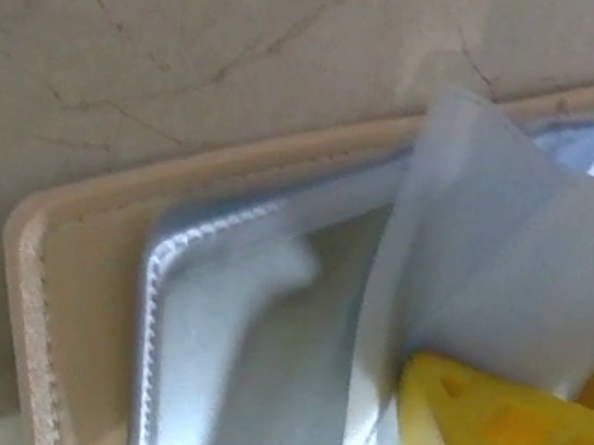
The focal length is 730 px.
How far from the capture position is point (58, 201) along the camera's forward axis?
3.42 inches

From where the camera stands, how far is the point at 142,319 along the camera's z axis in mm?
101

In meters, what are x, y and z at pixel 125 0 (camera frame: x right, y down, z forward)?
(-0.019, -0.024, 0.080)

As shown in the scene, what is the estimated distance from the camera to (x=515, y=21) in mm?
122

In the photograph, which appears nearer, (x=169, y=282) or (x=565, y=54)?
(x=169, y=282)

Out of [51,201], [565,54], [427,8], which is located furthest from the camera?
[565,54]

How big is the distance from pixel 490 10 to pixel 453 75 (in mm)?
12

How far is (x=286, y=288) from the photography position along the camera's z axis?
0.114 metres

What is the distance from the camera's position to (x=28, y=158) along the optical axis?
82 mm

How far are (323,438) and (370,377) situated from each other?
0.049 feet

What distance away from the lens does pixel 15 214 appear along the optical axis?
8.4 cm

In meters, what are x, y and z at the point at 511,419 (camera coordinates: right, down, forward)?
(0.034, 0.032, 0.116)

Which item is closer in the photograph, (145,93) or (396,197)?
(145,93)

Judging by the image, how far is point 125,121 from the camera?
0.286 ft

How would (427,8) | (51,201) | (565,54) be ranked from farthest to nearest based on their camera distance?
1. (565,54)
2. (427,8)
3. (51,201)

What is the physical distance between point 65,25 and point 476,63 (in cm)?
7.0

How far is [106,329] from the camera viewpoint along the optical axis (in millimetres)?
99

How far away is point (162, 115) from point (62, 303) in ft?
0.089

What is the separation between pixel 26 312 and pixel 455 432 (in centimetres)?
6.6

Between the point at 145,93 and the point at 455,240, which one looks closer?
the point at 145,93

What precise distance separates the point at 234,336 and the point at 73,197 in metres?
0.036

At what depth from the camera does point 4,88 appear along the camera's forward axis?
0.077m

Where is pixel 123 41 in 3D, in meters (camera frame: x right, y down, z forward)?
(-0.020, -0.020, 0.082)
